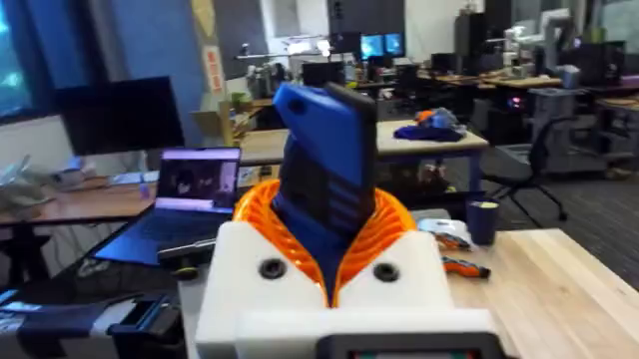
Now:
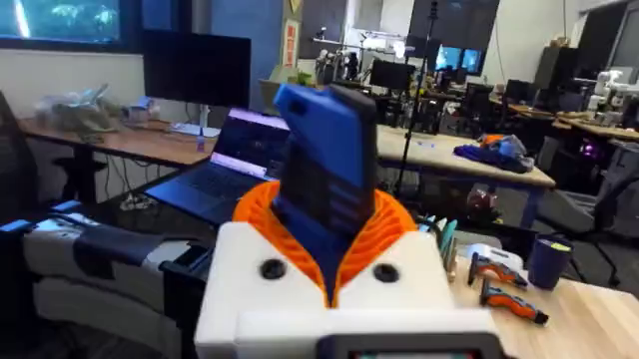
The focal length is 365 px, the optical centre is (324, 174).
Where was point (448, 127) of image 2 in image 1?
[388, 111]
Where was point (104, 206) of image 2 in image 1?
[55, 281]
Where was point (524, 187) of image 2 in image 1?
[463, 153]
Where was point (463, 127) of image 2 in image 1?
[402, 108]
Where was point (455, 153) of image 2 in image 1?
[396, 136]
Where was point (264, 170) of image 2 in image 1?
[210, 202]
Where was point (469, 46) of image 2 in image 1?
[388, 30]
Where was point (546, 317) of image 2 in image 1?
[488, 271]
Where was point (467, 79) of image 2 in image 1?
[395, 62]
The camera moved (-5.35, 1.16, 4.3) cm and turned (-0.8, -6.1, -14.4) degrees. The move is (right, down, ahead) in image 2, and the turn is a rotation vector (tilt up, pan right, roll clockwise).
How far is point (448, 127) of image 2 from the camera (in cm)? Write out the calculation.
Same point in image 1: (388, 111)
Lens distortion: small
Corrected for the turn = (388, 111) rotated by (0.8, 6.1, 14.4) degrees = (444, 127)
Shift in x = 444 - 448 = -4 px, too small to triangulate
Depth: about 604.7 cm
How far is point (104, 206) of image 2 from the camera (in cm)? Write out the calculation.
Same point in image 1: (55, 281)
Lens distortion: small
Corrected for the turn = (55, 281) rotated by (0.8, 6.1, 14.4) degrees = (95, 208)
Shift in x = 95 - 104 = -9 px, too small to triangulate
Depth: about 215.1 cm
